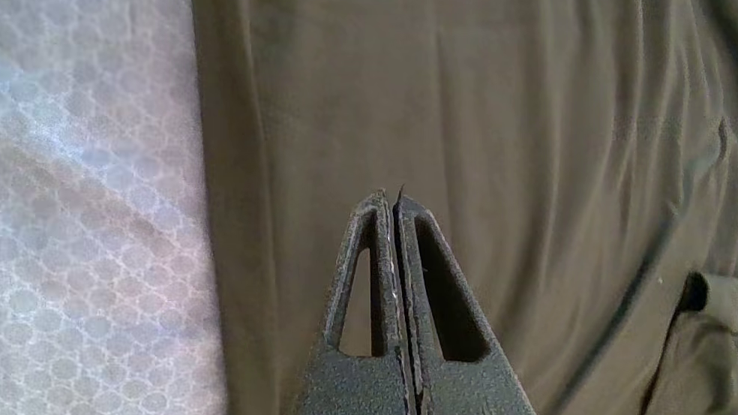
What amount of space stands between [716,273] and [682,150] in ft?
0.355

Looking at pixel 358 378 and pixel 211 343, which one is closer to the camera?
pixel 358 378

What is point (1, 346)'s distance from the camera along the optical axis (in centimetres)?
13.0

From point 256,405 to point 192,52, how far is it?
0.117m

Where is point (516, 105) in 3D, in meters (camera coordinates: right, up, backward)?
(0.062, 0.043, -0.210)

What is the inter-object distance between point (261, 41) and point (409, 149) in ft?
0.217

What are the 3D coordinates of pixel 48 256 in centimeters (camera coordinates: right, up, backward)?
(-9.1, -1.4, -13.2)

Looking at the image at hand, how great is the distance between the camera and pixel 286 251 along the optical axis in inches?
6.42

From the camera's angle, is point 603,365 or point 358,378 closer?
point 358,378

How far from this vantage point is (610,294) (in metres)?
0.267

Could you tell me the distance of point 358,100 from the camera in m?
0.171

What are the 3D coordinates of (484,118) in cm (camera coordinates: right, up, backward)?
(4.7, 3.6, -20.2)

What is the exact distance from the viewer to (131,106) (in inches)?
5.33

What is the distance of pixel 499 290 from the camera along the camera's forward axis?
0.219 m

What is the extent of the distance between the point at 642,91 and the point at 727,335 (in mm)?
210

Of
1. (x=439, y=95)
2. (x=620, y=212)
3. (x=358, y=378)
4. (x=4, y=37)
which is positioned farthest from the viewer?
(x=620, y=212)

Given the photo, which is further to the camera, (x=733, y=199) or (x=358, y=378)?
(x=733, y=199)

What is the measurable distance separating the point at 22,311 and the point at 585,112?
235 mm

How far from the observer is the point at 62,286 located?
0.440 feet

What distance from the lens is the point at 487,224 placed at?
210mm

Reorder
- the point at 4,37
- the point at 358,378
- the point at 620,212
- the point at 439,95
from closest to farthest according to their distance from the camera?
the point at 358,378
the point at 4,37
the point at 439,95
the point at 620,212

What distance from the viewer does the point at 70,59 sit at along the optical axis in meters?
0.128

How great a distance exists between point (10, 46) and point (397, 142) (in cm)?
12.0
